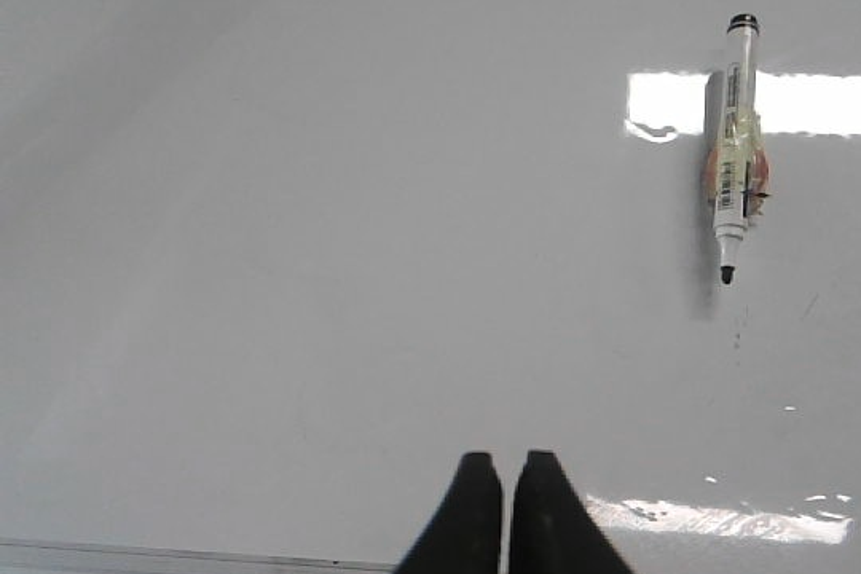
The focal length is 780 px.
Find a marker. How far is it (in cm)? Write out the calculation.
Pixel: (739, 169)
Endpoints: (711, 150), (761, 147)
Apparent size = sqrt((761 - 711)^2 + (150 - 147)^2) = 50 px
Real size: about 2.4 cm
Depth = focal length * real size / apparent size = 780 * 2.4 / 50 = 37.4 cm
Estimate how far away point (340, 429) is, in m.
0.348
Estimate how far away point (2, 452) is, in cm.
34.6
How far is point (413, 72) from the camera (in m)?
0.409
